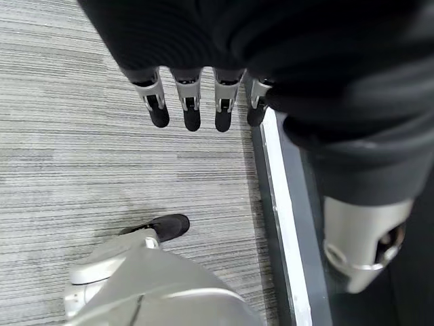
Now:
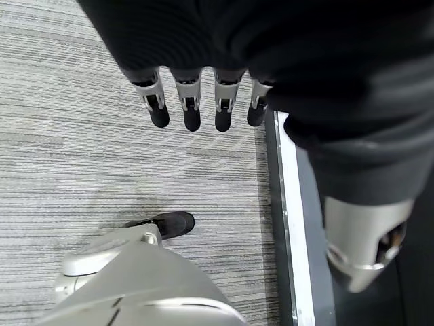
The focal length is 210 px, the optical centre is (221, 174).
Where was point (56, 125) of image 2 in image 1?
[45, 138]
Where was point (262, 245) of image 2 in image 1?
[256, 240]
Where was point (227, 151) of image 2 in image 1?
[216, 152]
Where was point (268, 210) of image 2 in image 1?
[258, 206]
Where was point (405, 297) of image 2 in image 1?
[390, 277]
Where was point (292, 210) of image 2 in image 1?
[281, 204]
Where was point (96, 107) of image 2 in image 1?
[84, 117]
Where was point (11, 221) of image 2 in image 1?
[5, 237]
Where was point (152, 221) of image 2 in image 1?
[148, 226]
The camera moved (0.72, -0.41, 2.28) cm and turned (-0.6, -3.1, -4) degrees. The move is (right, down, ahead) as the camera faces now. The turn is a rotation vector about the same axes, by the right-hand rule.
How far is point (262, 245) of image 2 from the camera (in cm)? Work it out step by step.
Same point in image 1: (256, 240)
Lens distortion: small
With the camera's turn undone = (256, 240) rotated by (0.6, 3.1, 4) degrees = (263, 241)
Disparity in y = 241 − 245 = -4 px, too small to triangulate
Estimated depth ≈ 64.4 cm
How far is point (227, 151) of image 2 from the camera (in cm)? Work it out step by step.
Same point in image 1: (216, 152)
Lens distortion: small
With the camera's turn undone = (216, 152) rotated by (0.6, 3.1, 4) degrees = (229, 150)
Disparity in x = 229 − 227 = 2 px, too small to triangulate
Estimated depth ≈ 67.0 cm
